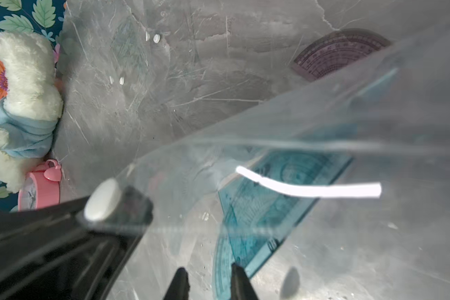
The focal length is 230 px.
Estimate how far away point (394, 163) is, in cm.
17.8
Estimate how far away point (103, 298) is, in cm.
9.0
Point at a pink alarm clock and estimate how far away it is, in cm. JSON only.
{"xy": [39, 185], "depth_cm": 46.7}
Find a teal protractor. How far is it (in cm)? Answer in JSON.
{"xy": [255, 219], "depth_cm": 23.2}
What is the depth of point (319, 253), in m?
0.201
